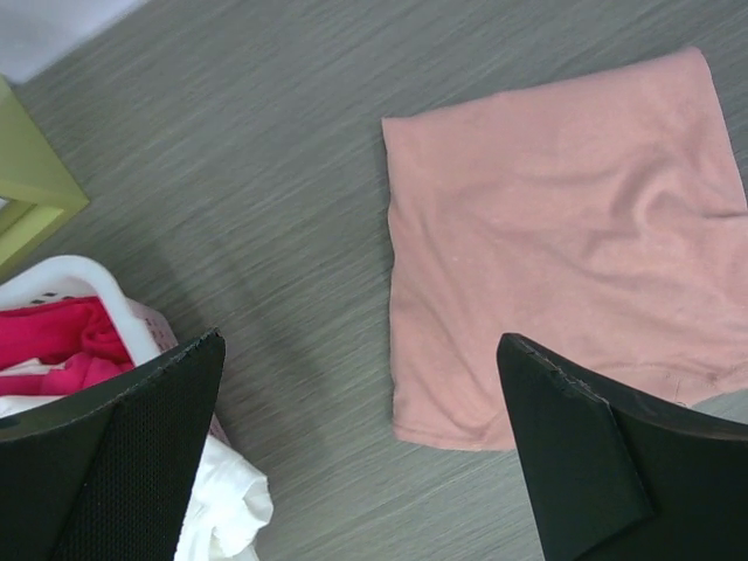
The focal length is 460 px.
To remove the part of the white basket located at column 63, row 277 from the shot by discarding one half, right or left, which half goes?
Left
Is a small leftward camera yaw a good way to centre the white basket located at column 63, row 277?
Yes
